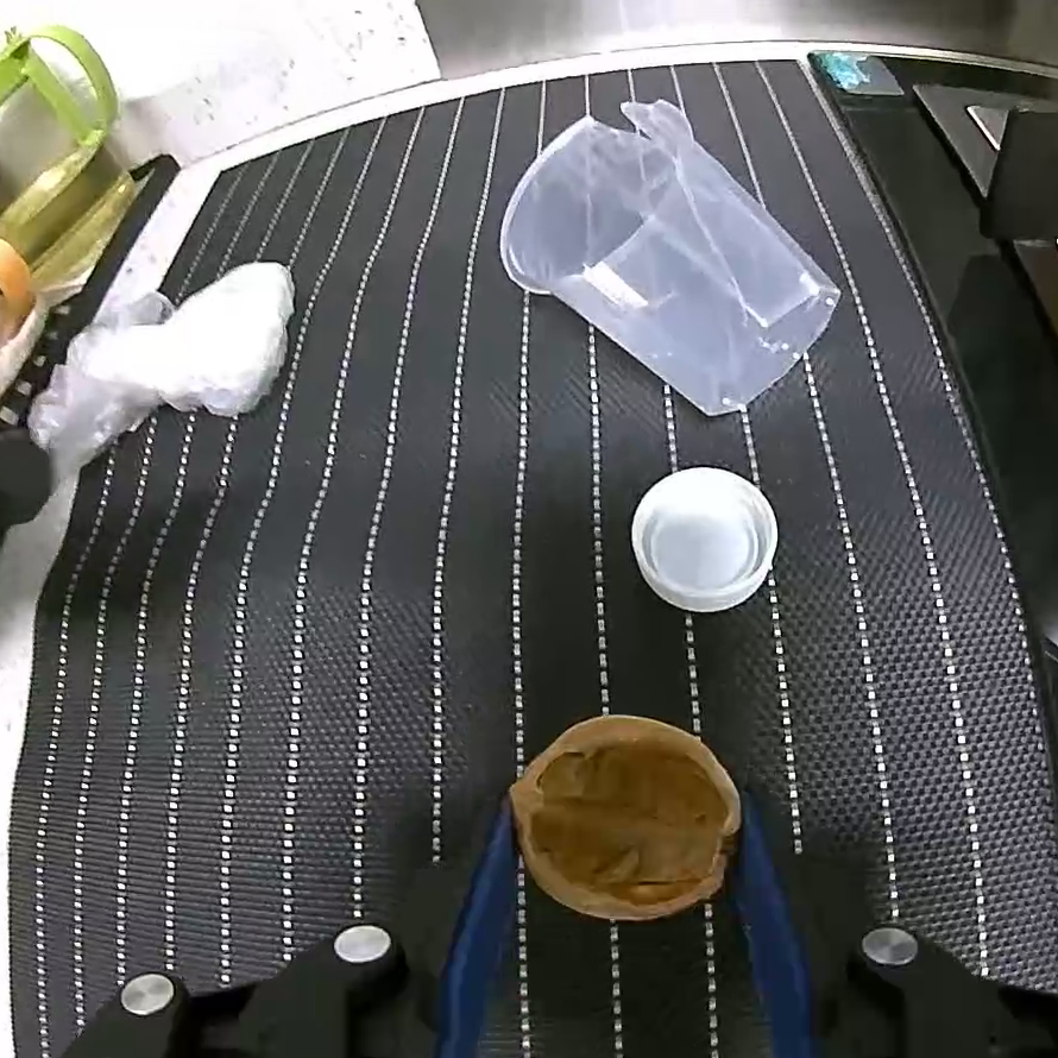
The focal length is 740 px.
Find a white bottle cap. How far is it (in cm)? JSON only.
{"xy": [701, 526], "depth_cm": 16.4}
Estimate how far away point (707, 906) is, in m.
0.148
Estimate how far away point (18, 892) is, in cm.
16.7
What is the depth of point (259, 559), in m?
0.194
